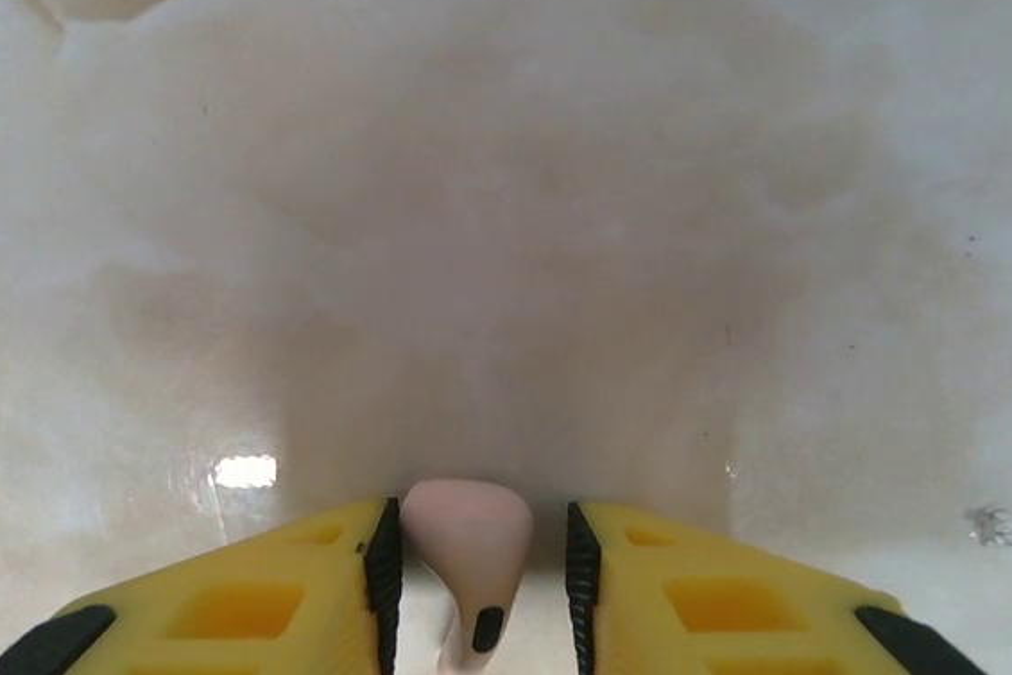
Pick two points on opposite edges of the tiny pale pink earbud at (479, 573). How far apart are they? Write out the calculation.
Real size: about 2.2 cm
Opposite edges: (456, 479), (497, 645)
Size in the image = sqrt((497 - 456)^2 + (645 - 479)^2) = 171 px
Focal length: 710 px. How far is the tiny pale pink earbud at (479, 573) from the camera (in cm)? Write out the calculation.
Depth = focal length * real size / size in the image = 710 * 2.2 / 171 = 9.1 cm
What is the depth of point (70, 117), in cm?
8.1
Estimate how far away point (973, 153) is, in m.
0.078
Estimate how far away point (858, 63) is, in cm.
7.6
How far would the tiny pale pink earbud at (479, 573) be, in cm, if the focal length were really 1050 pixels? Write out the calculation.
Depth = focal length * real size / size in the image = 1050 * 2.2 / 171 = 13.5 cm
